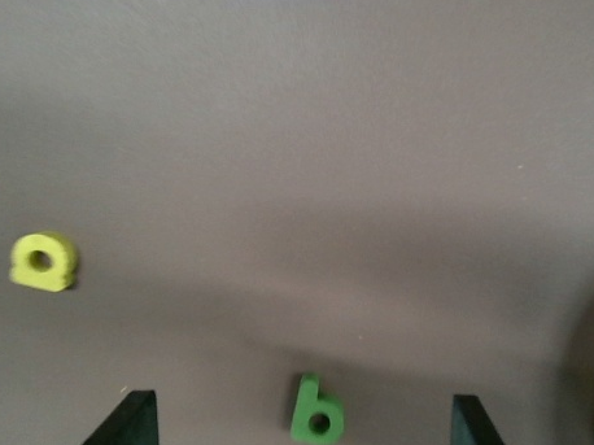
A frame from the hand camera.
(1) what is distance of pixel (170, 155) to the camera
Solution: 22.6 cm
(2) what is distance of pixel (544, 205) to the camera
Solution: 21.2 cm
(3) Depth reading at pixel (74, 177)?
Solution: 23.3 cm
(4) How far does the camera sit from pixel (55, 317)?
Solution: 24.6 cm
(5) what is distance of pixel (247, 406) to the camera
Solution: 24.4 cm
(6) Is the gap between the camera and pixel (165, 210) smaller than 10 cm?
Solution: No
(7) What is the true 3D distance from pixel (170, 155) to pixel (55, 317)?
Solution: 9.7 cm
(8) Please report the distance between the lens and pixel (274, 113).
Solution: 21.8 cm
